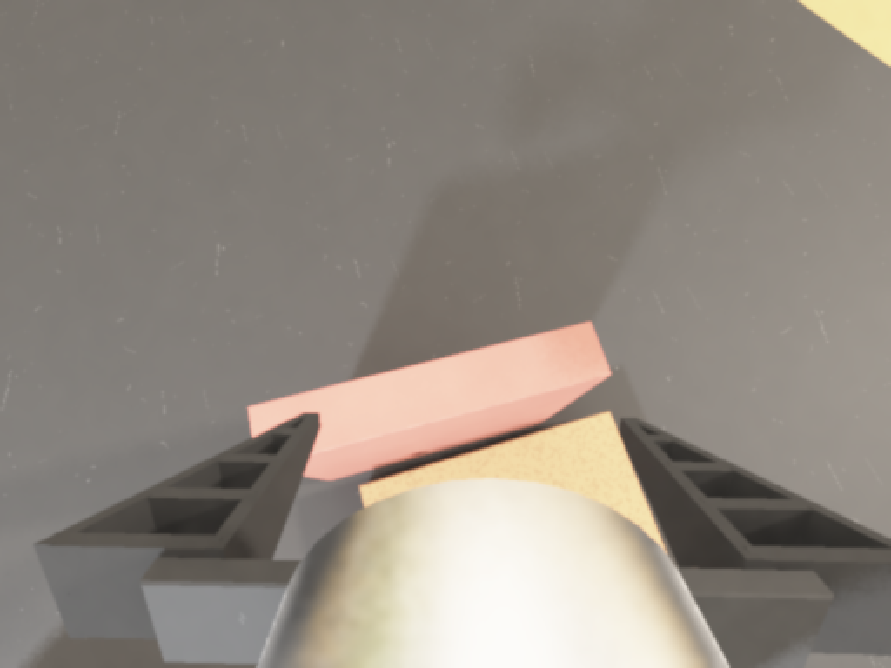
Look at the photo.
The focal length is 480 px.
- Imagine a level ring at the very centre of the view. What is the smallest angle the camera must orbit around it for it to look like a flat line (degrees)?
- 71 degrees
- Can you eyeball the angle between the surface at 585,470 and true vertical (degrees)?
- 90 degrees
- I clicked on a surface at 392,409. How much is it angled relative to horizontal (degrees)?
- 0 degrees
